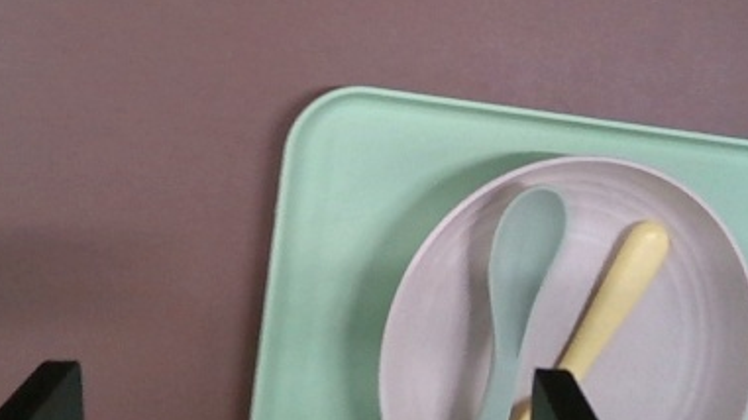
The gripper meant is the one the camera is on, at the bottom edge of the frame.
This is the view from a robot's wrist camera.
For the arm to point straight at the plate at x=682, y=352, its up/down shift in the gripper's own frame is 6.8 centimeters down.
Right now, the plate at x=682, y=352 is 27.1 centimeters from the gripper tips.
